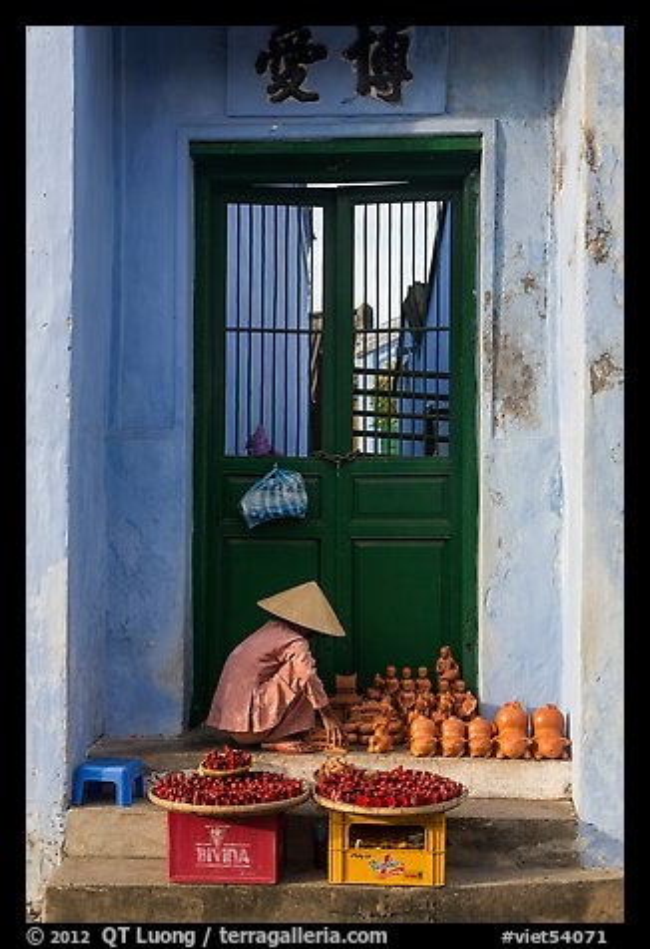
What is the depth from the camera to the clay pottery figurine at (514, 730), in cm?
699.2
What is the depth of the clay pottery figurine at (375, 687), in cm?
756.2
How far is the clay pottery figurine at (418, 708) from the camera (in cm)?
729.7
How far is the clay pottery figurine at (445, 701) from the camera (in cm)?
723.0
